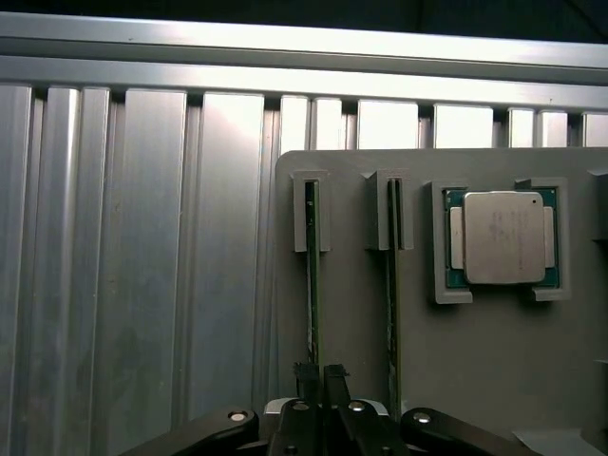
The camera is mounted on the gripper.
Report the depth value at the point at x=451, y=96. Close to 19.5 cm.
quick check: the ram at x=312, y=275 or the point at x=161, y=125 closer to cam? Should be the ram at x=312, y=275.
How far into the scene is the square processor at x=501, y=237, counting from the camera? It's roughly 17.0 cm from the lens.
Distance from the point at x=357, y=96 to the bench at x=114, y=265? About 15.3 cm.
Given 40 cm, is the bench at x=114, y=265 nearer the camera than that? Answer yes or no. yes
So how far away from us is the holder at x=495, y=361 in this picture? The camera is 18.2 cm from the holder at x=495, y=361.
